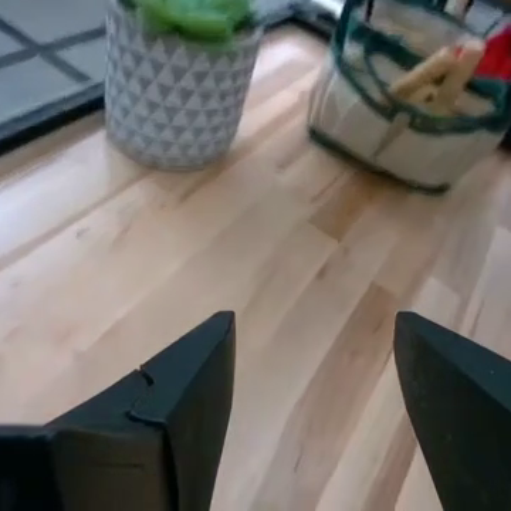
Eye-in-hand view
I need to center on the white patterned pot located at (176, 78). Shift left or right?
Left!
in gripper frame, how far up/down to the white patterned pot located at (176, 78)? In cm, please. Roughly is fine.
Go 7cm up.
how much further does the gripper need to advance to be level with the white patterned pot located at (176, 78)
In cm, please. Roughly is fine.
Estimated 30cm.
